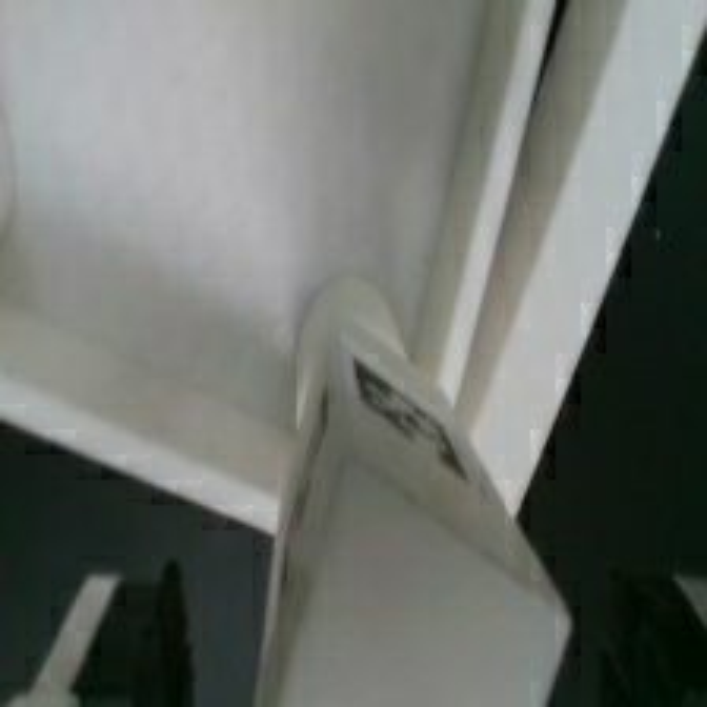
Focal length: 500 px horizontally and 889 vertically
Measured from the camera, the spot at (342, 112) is 5.7 in away.
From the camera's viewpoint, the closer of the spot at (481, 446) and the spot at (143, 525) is the spot at (481, 446).
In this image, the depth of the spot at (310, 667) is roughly 2.4 in.
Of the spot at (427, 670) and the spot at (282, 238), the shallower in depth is the spot at (427, 670).
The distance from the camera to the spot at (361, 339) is 4.4 in.
